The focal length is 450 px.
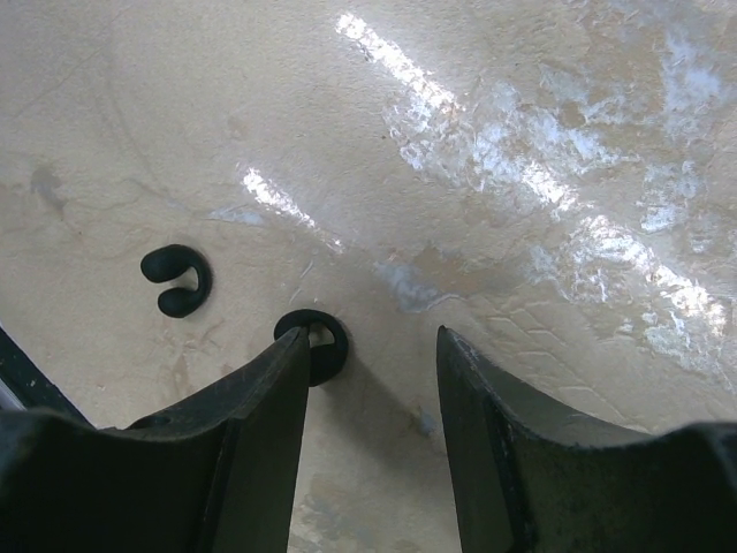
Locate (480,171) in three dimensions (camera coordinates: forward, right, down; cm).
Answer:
(14.4, 3.3, -3.6)

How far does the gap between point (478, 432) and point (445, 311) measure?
6.7cm

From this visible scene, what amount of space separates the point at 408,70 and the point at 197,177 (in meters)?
0.09

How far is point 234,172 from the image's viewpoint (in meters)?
0.17

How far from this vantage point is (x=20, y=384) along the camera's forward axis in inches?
8.33

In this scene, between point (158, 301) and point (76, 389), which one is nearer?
point (158, 301)

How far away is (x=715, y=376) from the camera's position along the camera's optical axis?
0.433 feet

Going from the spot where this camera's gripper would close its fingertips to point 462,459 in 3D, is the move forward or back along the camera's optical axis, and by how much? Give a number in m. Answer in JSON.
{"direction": "back", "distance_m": 0.045}

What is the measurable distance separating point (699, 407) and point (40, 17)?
0.919 ft

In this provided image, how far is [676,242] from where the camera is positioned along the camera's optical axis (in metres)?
0.13

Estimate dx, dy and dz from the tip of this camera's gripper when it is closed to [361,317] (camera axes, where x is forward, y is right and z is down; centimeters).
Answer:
(1.0, -0.4, -0.6)

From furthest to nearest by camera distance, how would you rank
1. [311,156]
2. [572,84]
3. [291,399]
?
1. [311,156]
2. [572,84]
3. [291,399]

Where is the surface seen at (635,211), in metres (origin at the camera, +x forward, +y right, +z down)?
(0.133, 0.076, -0.021)

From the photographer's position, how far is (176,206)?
175 mm

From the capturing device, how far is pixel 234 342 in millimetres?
174

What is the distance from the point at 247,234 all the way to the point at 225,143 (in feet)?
0.11

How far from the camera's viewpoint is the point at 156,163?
0.18m

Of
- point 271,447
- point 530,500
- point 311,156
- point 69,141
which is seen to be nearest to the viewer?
point 530,500

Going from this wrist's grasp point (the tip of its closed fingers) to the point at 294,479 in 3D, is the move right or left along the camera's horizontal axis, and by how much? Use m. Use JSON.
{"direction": "left", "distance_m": 0.020}

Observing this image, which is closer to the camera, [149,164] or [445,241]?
[445,241]

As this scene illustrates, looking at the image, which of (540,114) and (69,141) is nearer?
(540,114)

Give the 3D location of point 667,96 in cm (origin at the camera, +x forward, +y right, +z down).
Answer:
(12.8, 8.3, -5.4)

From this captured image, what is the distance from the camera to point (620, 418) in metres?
0.14

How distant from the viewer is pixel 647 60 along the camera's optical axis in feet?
0.42

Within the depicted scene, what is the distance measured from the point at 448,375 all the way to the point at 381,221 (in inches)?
2.28

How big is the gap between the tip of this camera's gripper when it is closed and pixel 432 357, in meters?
0.02

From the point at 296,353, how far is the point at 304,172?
70 millimetres
